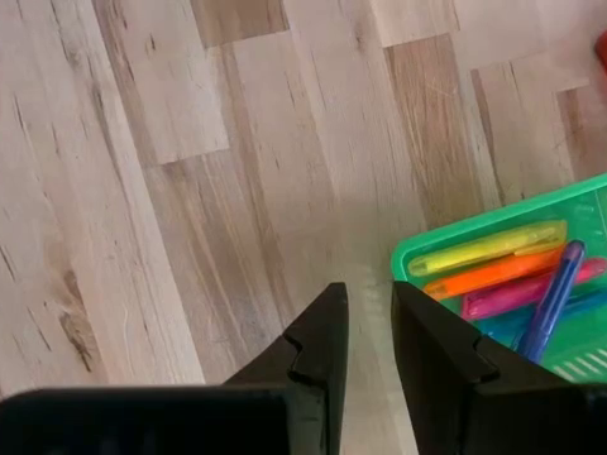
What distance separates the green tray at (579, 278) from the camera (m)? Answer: 0.210 m
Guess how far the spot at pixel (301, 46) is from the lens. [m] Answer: 0.206 m
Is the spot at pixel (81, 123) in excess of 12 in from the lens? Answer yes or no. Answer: No
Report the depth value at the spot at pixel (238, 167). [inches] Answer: 8.2 in
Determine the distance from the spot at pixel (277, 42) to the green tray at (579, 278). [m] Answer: 0.202 m
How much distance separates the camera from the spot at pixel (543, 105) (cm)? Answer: 21.5 cm
